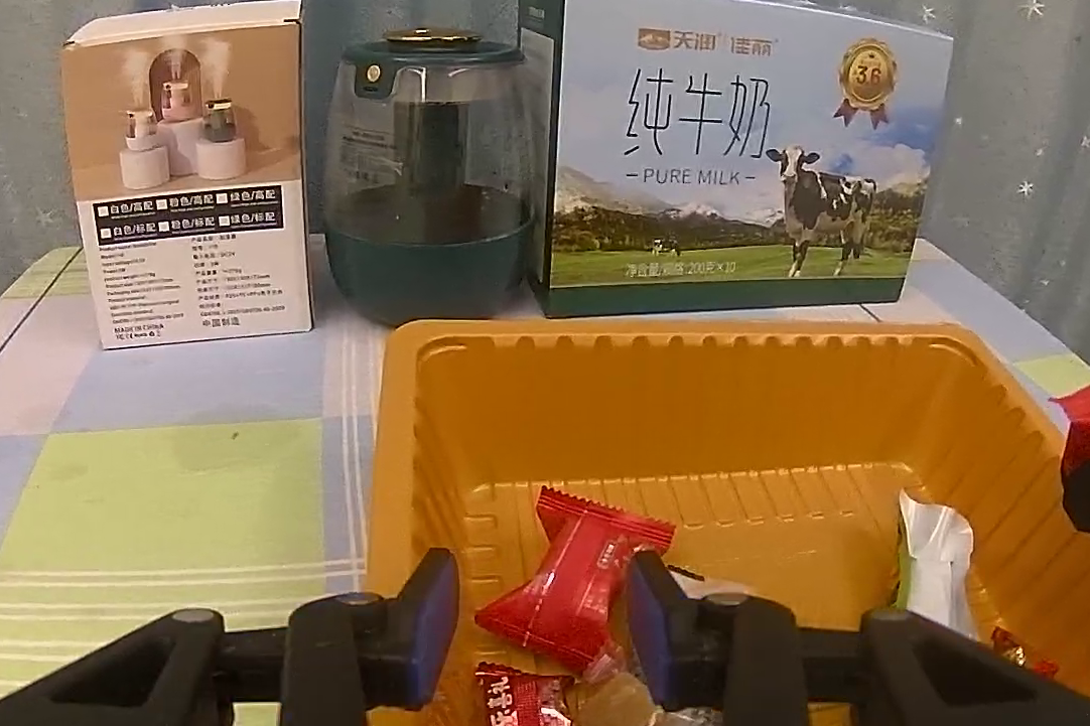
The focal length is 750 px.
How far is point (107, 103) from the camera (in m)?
0.329
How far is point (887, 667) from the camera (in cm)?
7.9
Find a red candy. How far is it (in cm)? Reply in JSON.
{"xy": [557, 611], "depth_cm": 23.5}
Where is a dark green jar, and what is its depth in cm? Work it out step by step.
Location: (428, 193)
Edge pixels: (327, 168), (534, 187)
Apparent size = √((534 - 327)² + (187 - 168)²) = 208 px
Actual size ≈ 11.9 cm
Distance = focal length · actual size / apparent size = 750 · 11.9 / 208 = 42.9 cm
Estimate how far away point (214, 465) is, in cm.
32.2
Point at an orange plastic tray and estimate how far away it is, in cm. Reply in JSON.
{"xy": [776, 439], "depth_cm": 32.9}
